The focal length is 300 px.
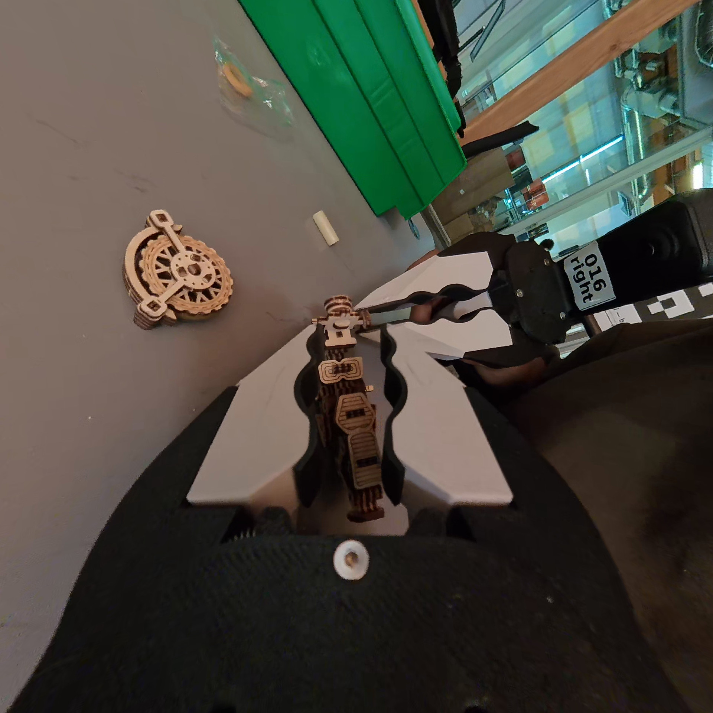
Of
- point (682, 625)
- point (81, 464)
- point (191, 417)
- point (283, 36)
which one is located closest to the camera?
point (81, 464)

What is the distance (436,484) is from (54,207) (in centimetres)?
15.0

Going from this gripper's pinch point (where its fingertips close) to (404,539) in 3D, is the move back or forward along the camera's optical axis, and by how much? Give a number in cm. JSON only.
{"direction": "back", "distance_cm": 10.0}

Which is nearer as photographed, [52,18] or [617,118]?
[52,18]

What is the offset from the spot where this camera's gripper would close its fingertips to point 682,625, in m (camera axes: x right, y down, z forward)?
(0.167, 0.152, 0.000)

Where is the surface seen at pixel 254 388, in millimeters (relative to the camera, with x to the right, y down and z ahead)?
(-32, 10, 93)

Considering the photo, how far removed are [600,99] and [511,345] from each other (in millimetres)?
6102

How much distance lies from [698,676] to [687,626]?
0.062ft

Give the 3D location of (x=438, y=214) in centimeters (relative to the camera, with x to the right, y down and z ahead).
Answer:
(109.0, -190.5, 400.1)

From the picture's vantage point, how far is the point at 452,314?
222mm

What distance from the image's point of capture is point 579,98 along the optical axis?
4.082 metres

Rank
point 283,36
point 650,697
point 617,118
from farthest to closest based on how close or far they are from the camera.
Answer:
1. point 617,118
2. point 283,36
3. point 650,697

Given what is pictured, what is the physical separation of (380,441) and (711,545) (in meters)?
0.190

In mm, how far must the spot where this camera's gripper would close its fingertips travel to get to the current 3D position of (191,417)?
83

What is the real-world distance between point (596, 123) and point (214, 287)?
6.208 meters

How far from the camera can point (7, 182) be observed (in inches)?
3.75

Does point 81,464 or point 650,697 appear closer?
point 650,697

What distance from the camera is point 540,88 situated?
1958mm

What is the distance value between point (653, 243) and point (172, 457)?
228 millimetres

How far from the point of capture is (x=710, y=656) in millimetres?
142

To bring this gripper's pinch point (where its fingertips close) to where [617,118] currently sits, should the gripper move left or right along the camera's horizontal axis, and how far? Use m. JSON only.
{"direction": "right", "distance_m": 3.576}

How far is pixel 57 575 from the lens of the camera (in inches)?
3.12

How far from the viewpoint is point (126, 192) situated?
12.4 cm

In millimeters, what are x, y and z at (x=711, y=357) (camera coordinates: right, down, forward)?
(278, 1, 234)

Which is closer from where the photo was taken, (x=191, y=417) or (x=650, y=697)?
(x=650, y=697)

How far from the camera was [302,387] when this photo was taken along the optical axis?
0.098m

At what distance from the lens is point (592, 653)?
41 millimetres
